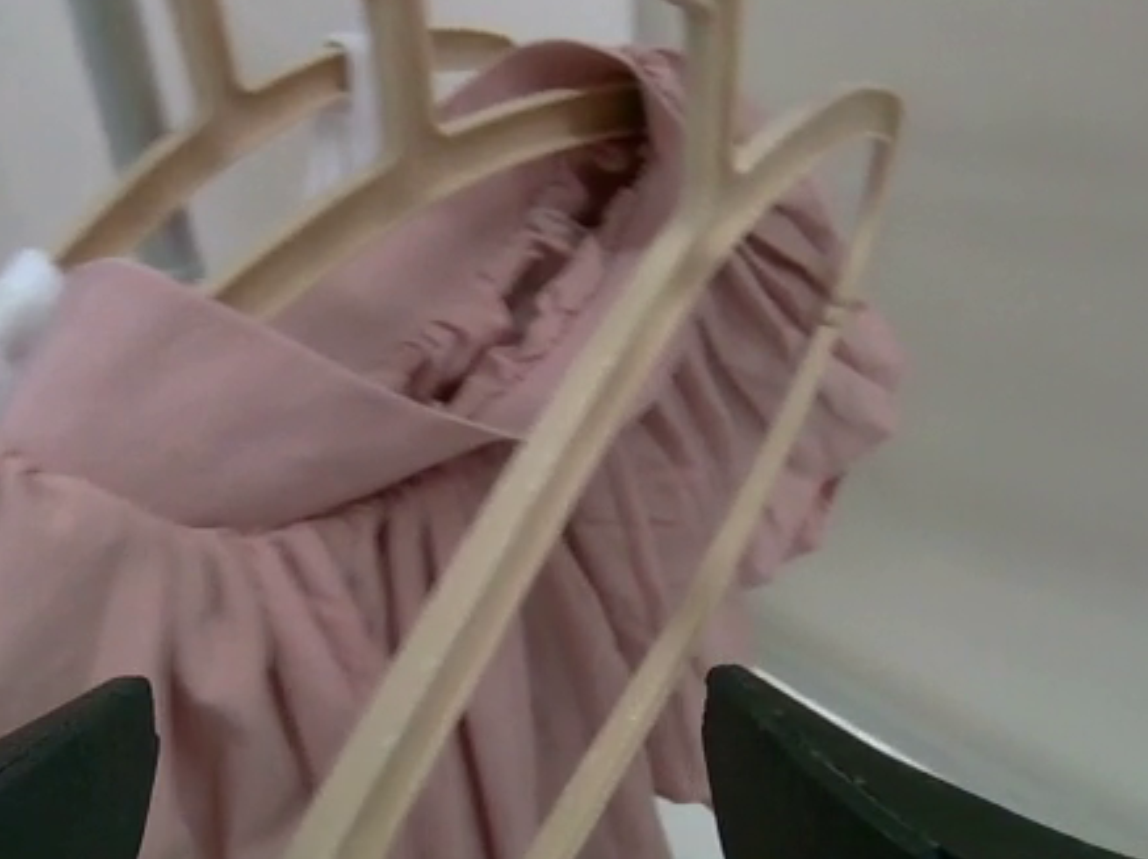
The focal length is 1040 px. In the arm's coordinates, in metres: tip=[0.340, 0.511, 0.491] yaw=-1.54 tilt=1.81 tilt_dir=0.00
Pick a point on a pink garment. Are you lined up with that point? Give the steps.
Pink garment: at (216, 505)
Where the gripper would land if lowered straight down: (428, 693)
Gap right in the picture ≈ -0.042 m
Gap up in the picture ≈ 0.058 m
Picture right, in the arm's axes = (cos(yaw), sin(yaw)) = (cos(-1.54), sin(-1.54)) = (0.031, -1.000)
Picture up, in the arm's axes = (-sin(yaw), cos(yaw)) = (1.000, 0.031)
Move = gap right × picture right + gap up × picture up = -0.042 × (0.031, -1.000) + 0.058 × (1.000, 0.031) = (0.057, 0.044) m
New position = tip + move = (0.340, 0.511) + (0.057, 0.044) = (0.397, 0.555) m
Length of the move = √(0.057² + 0.044²) = 0.072 m
Lined up (within 0.02 m)? 0.072 ≥ 0.02, so no
